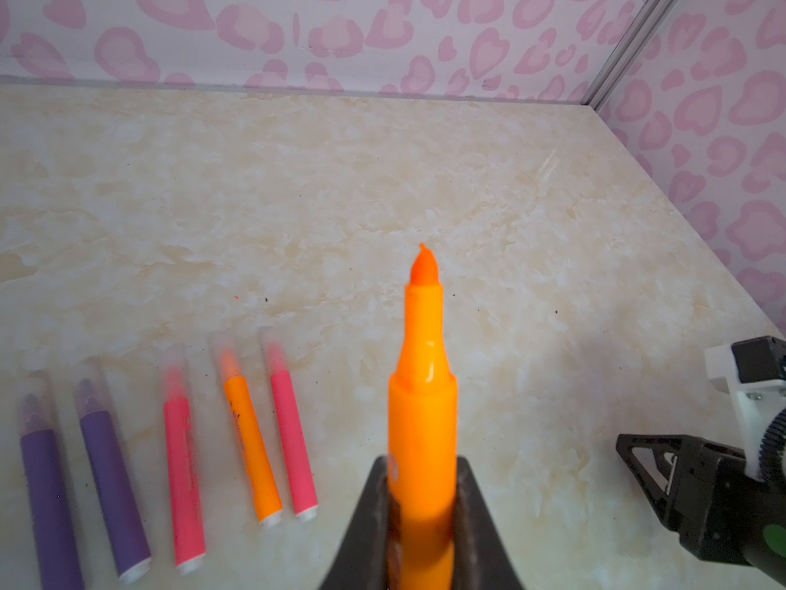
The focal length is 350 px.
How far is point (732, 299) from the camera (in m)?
0.51
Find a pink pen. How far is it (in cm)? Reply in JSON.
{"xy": [288, 415], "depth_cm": 26.2}
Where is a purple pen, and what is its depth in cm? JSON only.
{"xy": [125, 530], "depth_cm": 20.4}
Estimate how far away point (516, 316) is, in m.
0.38
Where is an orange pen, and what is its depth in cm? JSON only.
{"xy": [423, 380], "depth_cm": 6.9}
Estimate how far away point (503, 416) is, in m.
0.32
